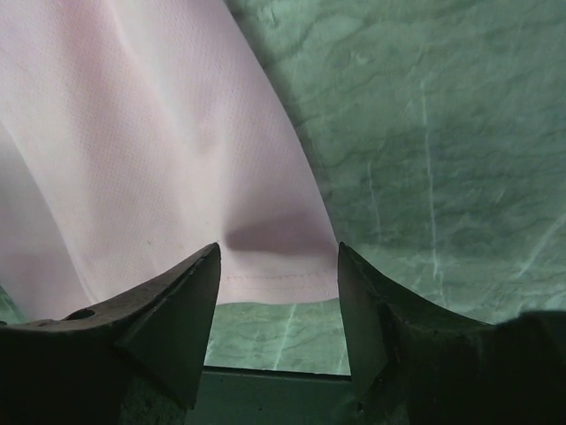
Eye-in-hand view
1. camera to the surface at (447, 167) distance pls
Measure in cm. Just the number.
13.3
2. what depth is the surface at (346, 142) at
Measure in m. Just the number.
0.137
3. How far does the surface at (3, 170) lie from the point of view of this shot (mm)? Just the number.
181
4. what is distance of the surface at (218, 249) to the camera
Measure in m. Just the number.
0.143
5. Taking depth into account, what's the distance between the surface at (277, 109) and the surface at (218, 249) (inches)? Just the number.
2.4
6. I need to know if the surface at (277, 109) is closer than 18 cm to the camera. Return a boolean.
True
